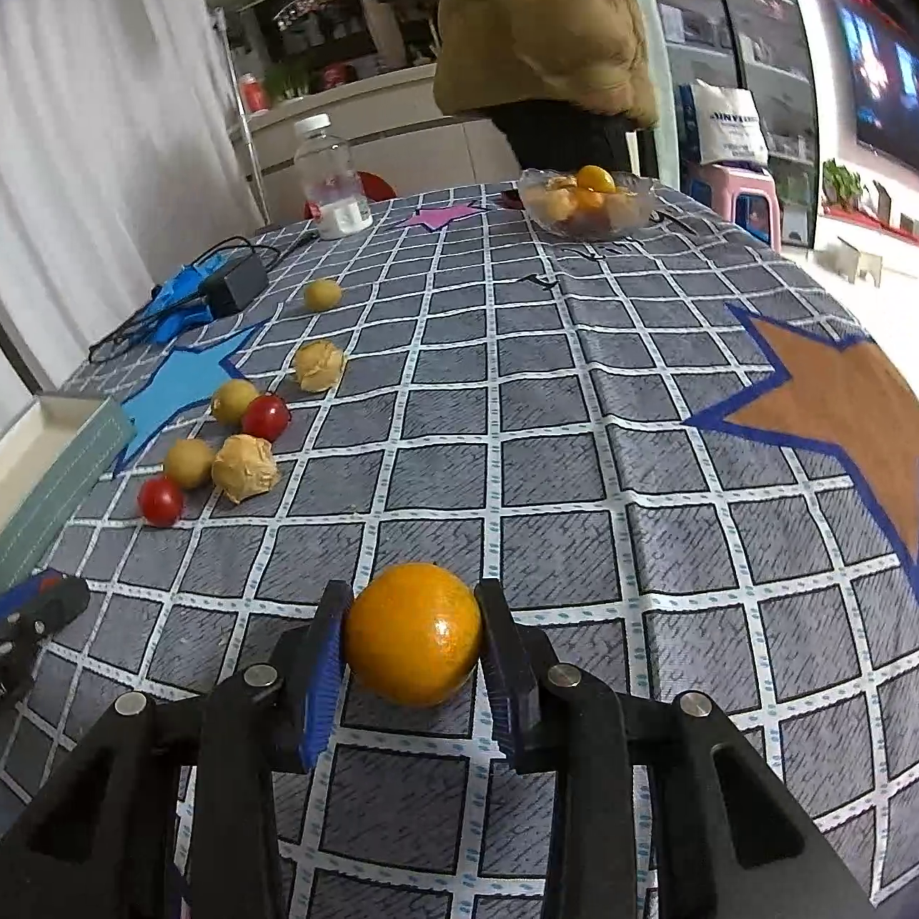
**Question:** In top-left-origin pixel coordinates, would checking whether the y of the yellow fruit at (231, 398) exceeds the y of the orange at (414, 623) return true?
**Answer:** no

**Question:** Would the orange at (414, 623) lead if the orange at (414, 623) and the plastic bottle at (335, 194) got reeled in toward the camera together?
**Answer:** yes

**Question:** Scanning the photo from top to bottom, do you reach the orange at (414, 623) after the plastic bottle at (335, 194)?
**Answer:** yes

**Question:** Panning a tight window horizontally from the orange at (414, 623) toward the yellow fruit at (231, 398): is that a pan to the right or left?
**Answer:** left

**Question:** To crop this photo so the tomato at (160, 501) stays in but the orange at (414, 623) is cut off, which side should I trim from, right or left?
**Answer:** right

**Question:** If this shot were displayed mirrored, like a selfie preview, is the plastic bottle at (335, 194) on the right or left of the tomato at (160, 501)?
**Answer:** left

